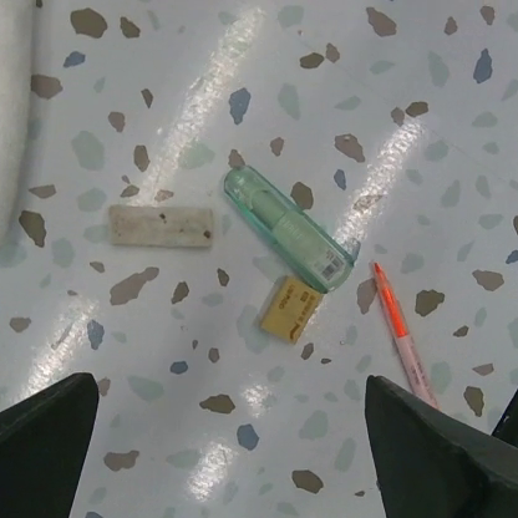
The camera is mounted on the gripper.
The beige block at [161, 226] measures 21 millimeters across.
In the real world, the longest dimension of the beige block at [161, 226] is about 54 millimeters.
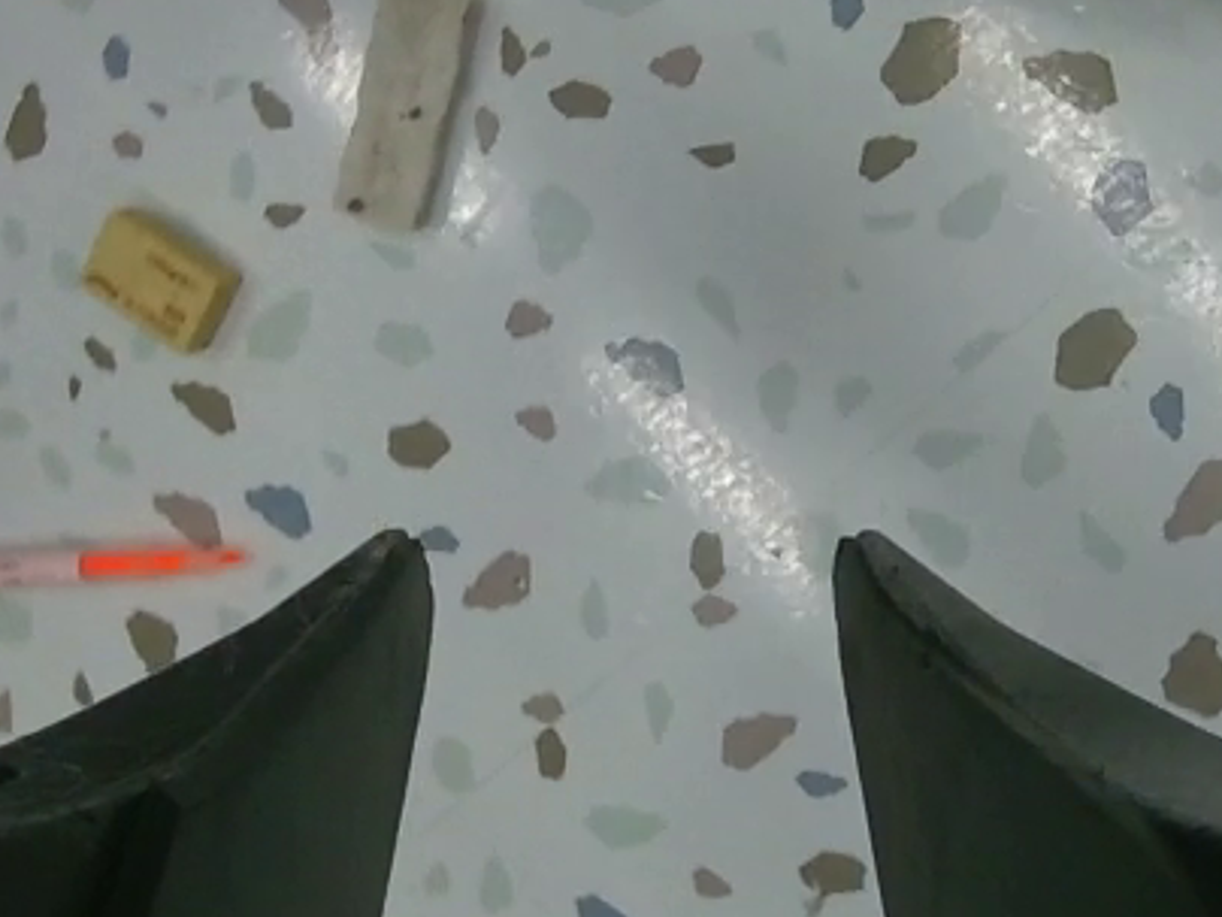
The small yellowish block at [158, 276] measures 25 millimeters across.
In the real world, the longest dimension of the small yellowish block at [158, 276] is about 36 millimeters.
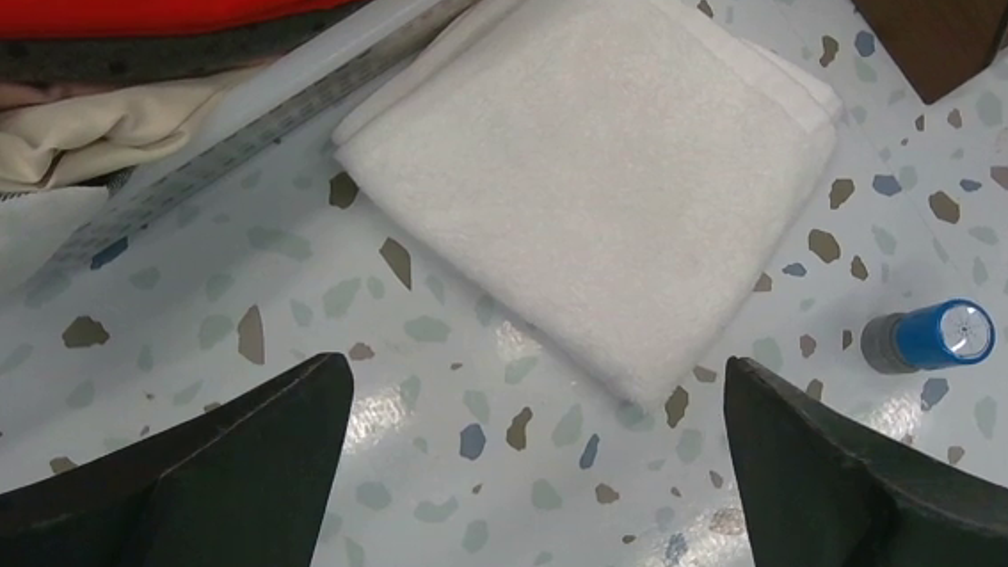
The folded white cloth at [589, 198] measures 183 millimeters across.
